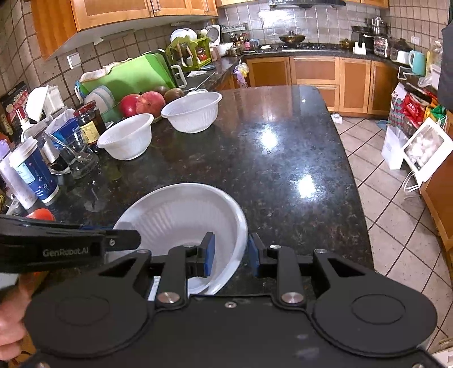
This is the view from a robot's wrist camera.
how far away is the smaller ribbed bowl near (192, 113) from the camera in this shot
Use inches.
I'd estimate 14 inches.
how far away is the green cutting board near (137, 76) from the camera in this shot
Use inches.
I'd estimate 24 inches.
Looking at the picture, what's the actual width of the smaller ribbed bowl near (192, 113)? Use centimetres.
My estimate is 10 centimetres.
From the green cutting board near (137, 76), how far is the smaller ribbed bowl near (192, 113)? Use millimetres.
The distance is about 434 millimetres.
